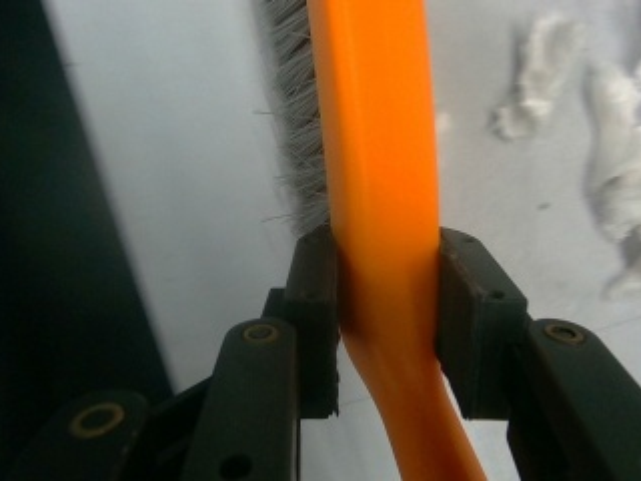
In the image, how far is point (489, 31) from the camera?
15.5 cm

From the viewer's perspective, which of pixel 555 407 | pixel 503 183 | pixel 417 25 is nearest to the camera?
pixel 555 407

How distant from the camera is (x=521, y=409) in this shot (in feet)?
0.23

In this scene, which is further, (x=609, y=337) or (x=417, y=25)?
(x=609, y=337)

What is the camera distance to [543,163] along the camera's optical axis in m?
0.16

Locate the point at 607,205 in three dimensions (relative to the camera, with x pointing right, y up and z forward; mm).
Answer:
(107, 13, 155)

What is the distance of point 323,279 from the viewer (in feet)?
0.27

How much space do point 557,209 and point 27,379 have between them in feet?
0.70

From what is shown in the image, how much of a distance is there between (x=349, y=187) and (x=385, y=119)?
0.050 ft

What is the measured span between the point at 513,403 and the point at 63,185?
169 mm

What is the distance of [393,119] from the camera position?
0.283 ft

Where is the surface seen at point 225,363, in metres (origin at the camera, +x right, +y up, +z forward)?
(-0.014, -0.018, 0.065)

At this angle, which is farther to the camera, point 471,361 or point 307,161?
point 307,161

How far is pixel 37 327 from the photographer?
17.4cm

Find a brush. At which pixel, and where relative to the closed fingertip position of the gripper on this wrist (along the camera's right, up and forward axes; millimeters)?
(379,141), offset (-4, 26, -25)

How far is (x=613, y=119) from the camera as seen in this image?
0.15 m

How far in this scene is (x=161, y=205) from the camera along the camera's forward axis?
167 millimetres

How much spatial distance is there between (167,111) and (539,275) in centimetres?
15.2
